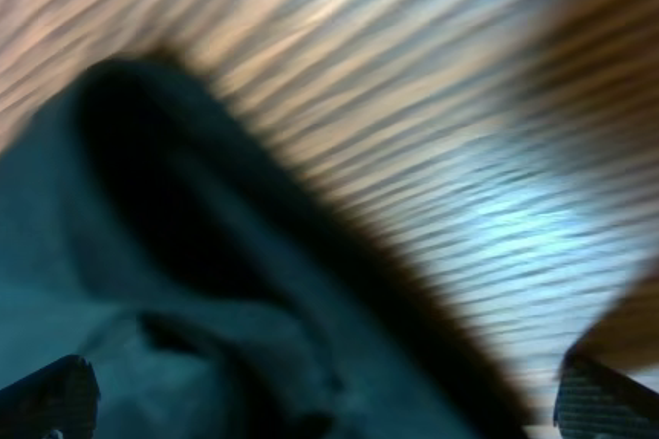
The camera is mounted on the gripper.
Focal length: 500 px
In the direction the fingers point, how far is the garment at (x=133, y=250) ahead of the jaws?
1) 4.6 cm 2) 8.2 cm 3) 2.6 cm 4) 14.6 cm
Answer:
3
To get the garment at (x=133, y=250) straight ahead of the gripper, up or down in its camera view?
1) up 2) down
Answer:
1
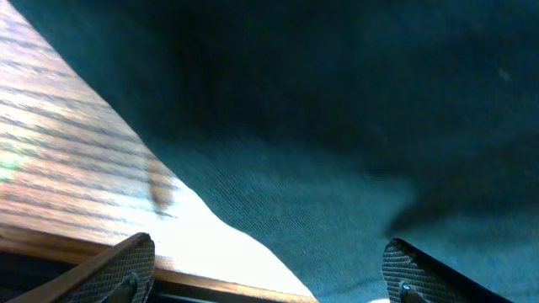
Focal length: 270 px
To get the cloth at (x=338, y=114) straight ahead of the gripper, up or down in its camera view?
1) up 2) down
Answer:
1
